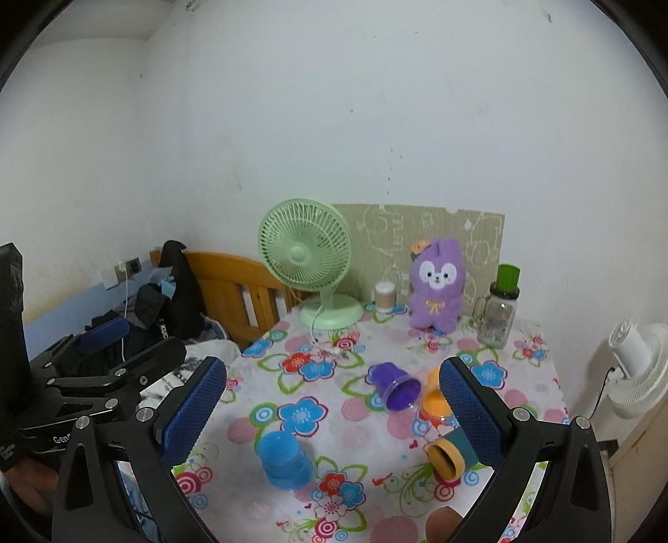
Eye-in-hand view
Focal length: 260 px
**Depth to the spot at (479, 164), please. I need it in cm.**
48.7

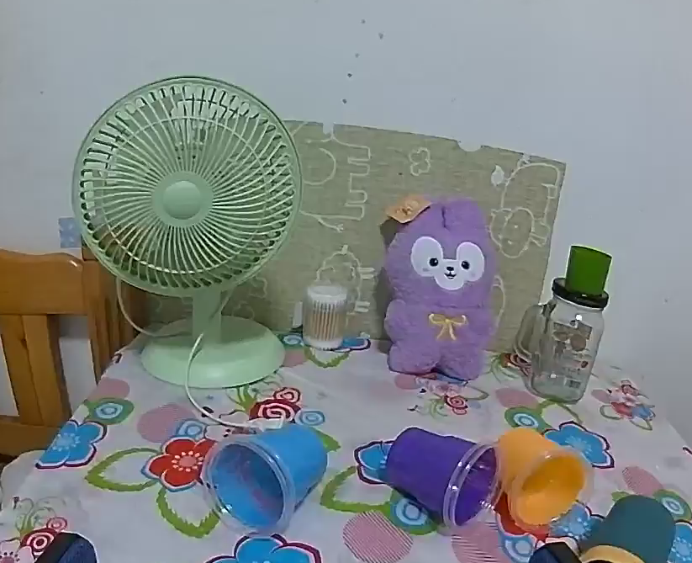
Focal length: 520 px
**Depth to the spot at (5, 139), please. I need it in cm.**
61.4

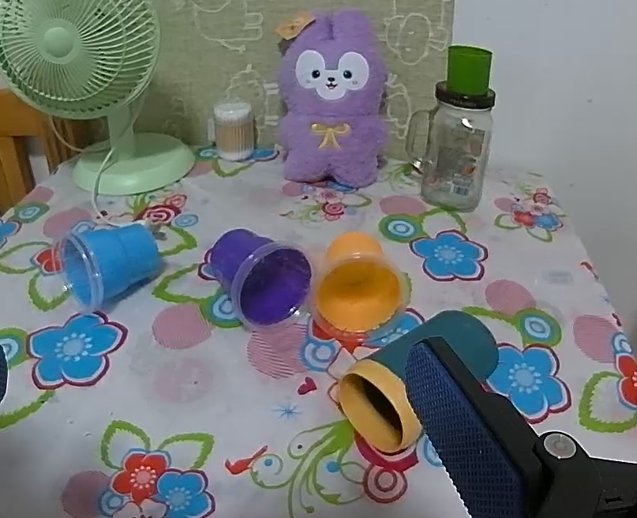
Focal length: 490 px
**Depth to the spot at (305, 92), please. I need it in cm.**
57.4

